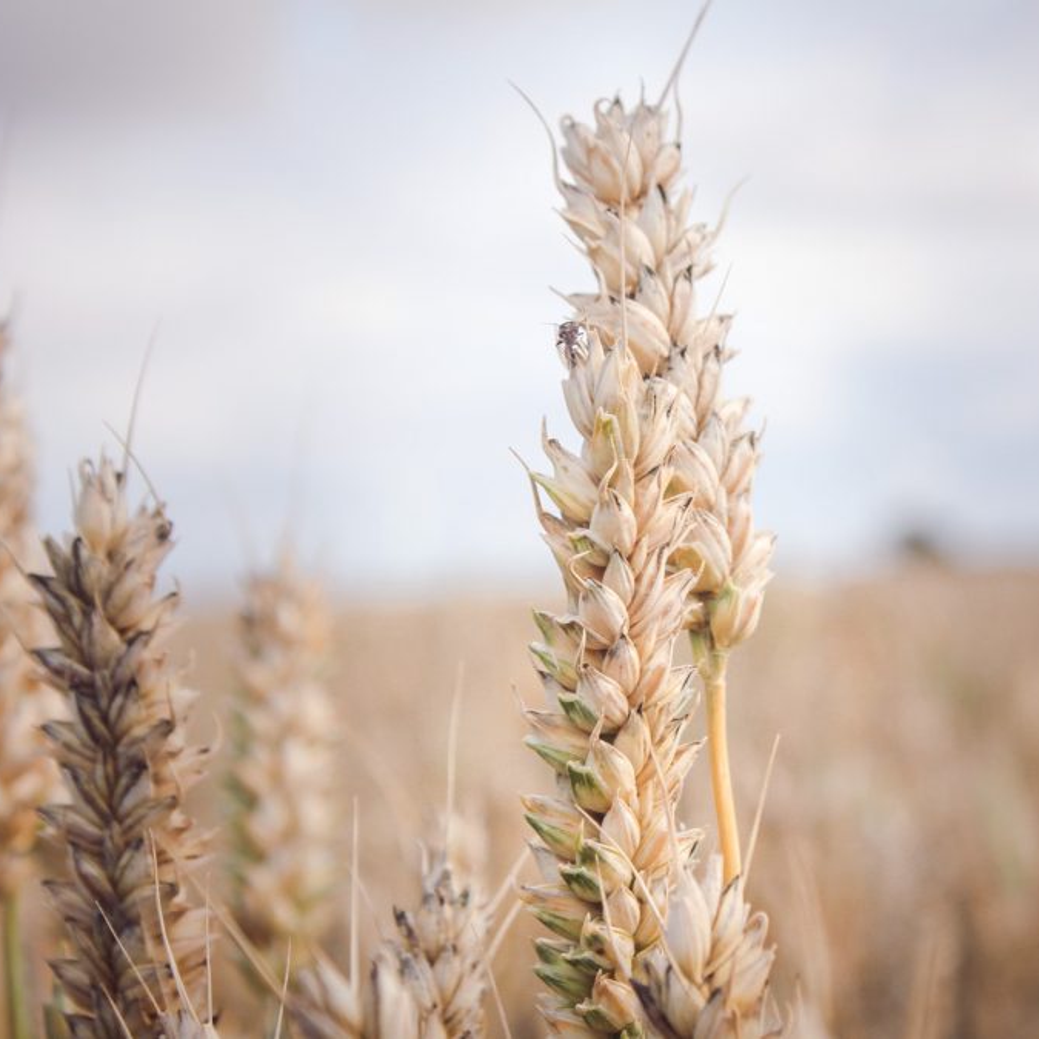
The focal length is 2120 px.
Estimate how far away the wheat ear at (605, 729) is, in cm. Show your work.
Edges: (605, 331), (601, 1038)
Real size: about 8.4 cm
Apparent size = sqrt((605 - 601)^2 + (1038 - 331)^2) = 707 px
Depth = focal length * real size / apparent size = 2120 * 8.4 / 707 = 25.2 cm
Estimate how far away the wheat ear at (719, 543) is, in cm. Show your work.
Edges: (562, 136), (739, 877)
Real size: about 9.5 cm
Apparent size = sqrt((739 - 562)^2 + (877 - 136)^2) = 762 px
Depth = focal length * real size / apparent size = 2120 * 9.5 / 762 = 26.4 cm
